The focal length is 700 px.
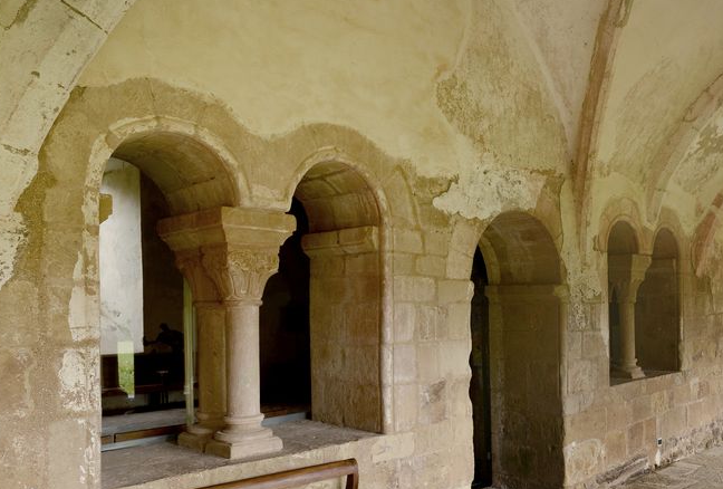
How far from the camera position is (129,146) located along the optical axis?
2987 millimetres

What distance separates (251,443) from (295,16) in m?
1.88

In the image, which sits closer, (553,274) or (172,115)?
(172,115)

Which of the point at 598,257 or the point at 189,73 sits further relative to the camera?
the point at 598,257

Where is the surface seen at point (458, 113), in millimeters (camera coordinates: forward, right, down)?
(3953, 547, -734)

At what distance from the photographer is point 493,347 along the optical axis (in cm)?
499

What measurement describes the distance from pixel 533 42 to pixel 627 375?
280 cm

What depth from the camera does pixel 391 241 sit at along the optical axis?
3.51 metres

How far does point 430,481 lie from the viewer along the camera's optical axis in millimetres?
3601

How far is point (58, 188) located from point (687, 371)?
217 inches

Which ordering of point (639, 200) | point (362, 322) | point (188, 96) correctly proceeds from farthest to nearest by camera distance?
1. point (639, 200)
2. point (362, 322)
3. point (188, 96)

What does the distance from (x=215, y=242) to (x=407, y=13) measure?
62.8 inches

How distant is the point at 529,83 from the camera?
4.43 metres

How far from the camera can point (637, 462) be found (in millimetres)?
5194

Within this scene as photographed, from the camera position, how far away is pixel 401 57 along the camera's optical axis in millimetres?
3661

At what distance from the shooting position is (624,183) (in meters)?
5.32

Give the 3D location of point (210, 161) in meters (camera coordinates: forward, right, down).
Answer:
(2.96, -0.61, -0.34)

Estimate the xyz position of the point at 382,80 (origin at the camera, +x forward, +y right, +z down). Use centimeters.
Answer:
(358, 11, -82)

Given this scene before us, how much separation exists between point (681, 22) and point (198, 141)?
3.42 meters

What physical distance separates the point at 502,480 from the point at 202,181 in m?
3.12

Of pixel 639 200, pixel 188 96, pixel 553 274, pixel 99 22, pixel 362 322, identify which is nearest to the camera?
pixel 99 22

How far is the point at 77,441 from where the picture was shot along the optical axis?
244 cm

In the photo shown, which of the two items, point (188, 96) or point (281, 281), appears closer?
point (188, 96)
